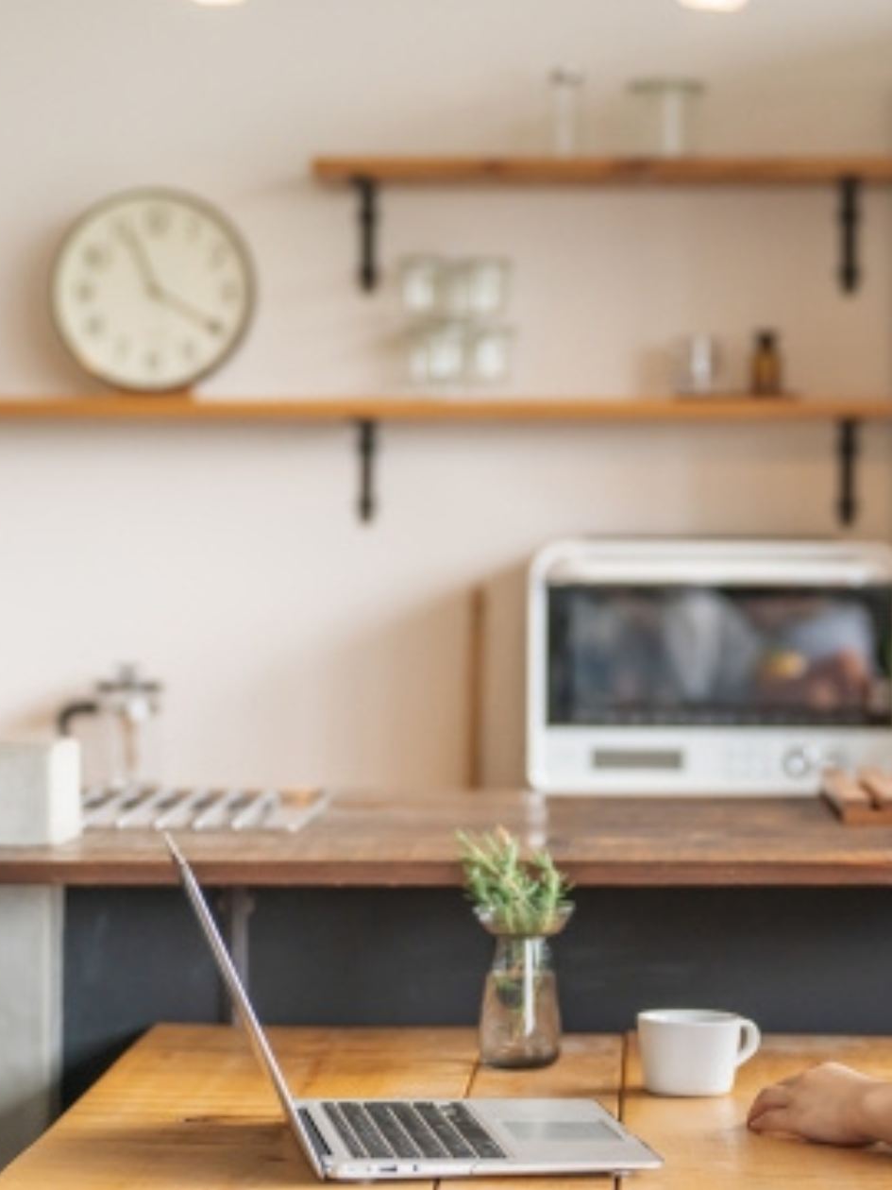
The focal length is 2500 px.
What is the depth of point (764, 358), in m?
4.63
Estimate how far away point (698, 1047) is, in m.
2.31
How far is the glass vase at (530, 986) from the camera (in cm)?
243.6
